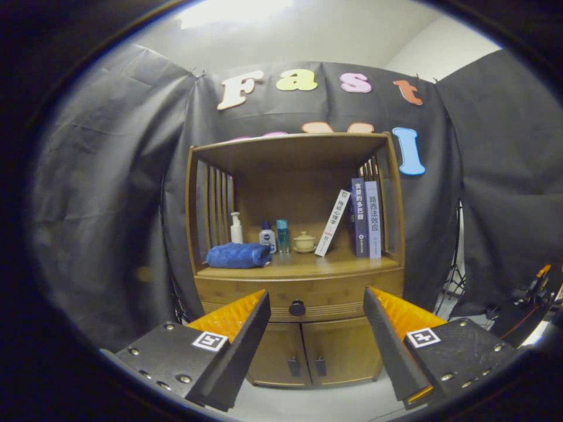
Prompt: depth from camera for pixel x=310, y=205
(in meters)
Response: About 0.777 meters.

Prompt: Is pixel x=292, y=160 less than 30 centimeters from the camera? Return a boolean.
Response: False

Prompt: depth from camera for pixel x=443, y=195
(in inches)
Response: About 30.0 inches.

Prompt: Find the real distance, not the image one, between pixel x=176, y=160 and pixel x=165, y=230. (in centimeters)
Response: About 38.4 centimeters.

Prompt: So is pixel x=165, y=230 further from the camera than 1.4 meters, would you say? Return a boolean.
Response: False

